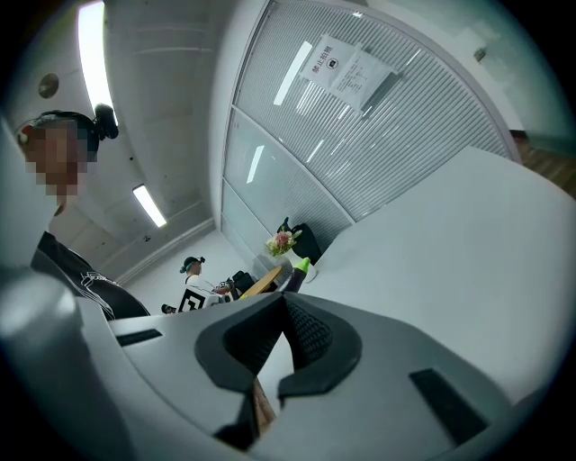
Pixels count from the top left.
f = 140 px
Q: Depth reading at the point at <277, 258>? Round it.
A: 2.2 metres
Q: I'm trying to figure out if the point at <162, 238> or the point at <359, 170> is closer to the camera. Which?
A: the point at <359, 170>
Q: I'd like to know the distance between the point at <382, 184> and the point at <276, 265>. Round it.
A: 2.1 metres
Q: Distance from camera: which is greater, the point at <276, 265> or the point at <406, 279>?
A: the point at <276, 265>
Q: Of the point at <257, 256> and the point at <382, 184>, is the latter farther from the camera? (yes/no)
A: no
